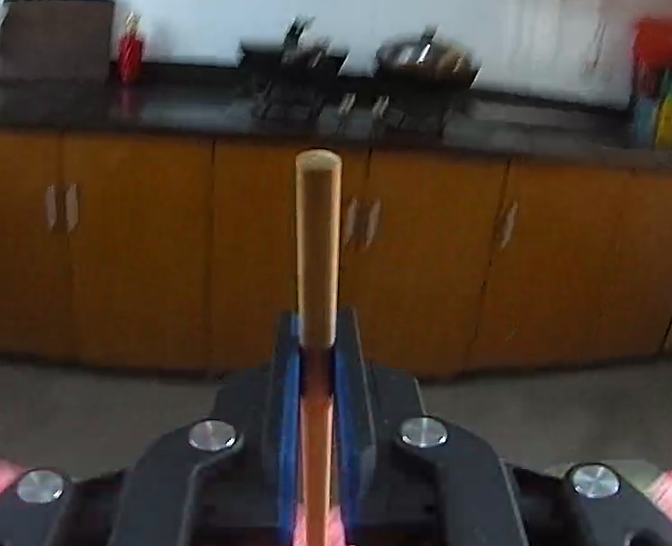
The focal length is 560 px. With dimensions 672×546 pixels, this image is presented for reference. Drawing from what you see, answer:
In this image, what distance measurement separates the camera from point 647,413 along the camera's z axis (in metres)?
1.576

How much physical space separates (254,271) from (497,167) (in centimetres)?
68.4

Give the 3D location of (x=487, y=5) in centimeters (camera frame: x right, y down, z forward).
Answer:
(54.4, -91.8, 173.7)

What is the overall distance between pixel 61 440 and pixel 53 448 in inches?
1.33

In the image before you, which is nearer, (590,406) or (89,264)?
(89,264)

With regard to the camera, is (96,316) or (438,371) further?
(438,371)

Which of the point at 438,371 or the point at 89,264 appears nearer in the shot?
the point at 89,264

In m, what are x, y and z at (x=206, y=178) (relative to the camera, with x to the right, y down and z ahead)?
(-0.313, -0.223, 1.300)

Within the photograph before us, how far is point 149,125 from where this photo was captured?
123.2 centimetres

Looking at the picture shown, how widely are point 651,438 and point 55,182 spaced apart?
1832mm

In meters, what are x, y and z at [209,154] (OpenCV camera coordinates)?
(-0.300, -0.278, 1.277)

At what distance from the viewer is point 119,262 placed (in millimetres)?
1367

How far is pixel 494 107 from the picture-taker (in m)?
1.881

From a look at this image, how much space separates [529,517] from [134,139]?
131.3cm

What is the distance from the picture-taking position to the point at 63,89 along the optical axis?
1508 millimetres

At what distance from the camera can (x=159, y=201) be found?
1310 millimetres

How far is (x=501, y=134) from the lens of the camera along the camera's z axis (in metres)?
1.525

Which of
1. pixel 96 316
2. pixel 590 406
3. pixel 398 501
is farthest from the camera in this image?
pixel 590 406

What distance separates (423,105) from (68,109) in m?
0.992

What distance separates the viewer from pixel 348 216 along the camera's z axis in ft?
4.568

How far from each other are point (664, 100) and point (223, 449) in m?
2.203

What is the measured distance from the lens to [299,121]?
135.4cm

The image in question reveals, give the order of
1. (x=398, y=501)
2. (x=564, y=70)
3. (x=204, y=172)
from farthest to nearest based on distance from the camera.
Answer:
(x=564, y=70), (x=204, y=172), (x=398, y=501)
